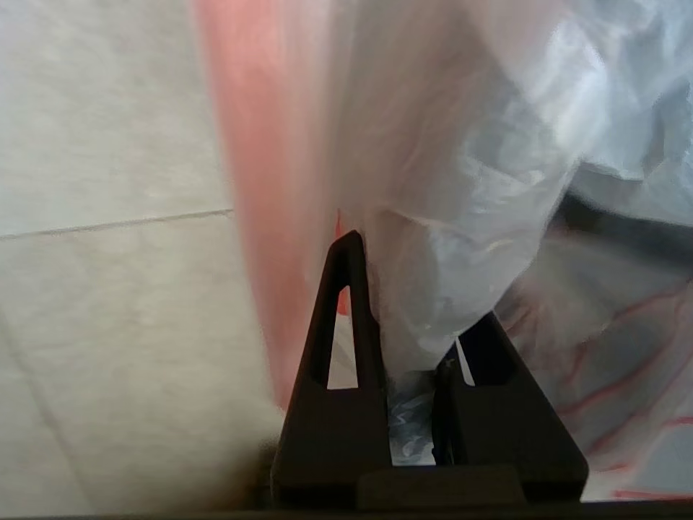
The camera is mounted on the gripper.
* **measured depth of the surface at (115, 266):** 14.3 inches
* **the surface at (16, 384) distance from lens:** 15.3 inches
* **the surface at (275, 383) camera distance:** 18.3 inches
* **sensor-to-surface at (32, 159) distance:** 12.4 inches
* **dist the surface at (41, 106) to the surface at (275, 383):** 11.9 inches
